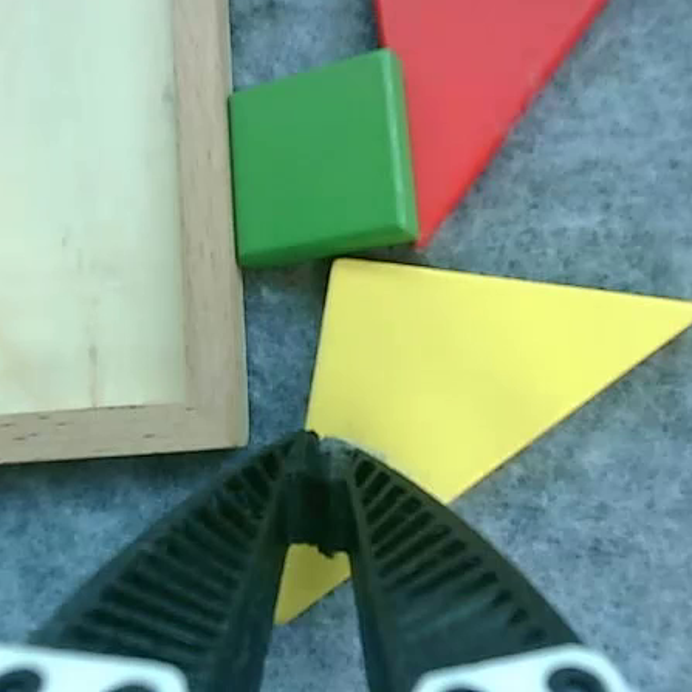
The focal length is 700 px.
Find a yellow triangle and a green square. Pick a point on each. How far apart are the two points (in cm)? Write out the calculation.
Yellow triangle: at (448, 367), depth ≈ 12.6 cm
Green square: at (318, 135), depth ≈ 13.2 cm
Gap in the image plane ≈ 5.0 cm
Depth gap = 13.2 − 12.6 = 0.6 cm
Distance = √(gap in the image plane² + depth gap²) = √(5.0² + 0.6²) = 5.0 cm
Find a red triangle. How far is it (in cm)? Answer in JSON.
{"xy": [479, 22], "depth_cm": 13.5}
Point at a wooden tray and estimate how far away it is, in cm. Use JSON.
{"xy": [48, 308], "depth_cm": 14.0}
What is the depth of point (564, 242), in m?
0.14
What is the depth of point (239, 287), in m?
0.14
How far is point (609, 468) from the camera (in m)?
0.13
